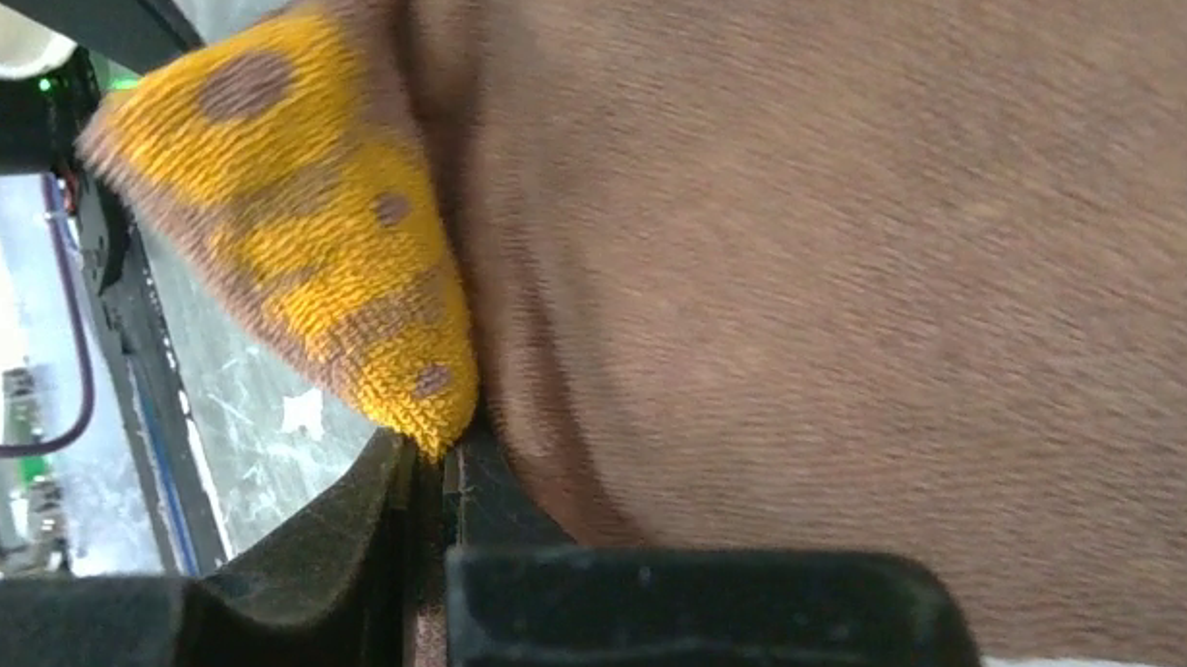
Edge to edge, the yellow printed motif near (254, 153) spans 3.9 centimeters.
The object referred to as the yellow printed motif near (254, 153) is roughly 6.3 centimeters long.
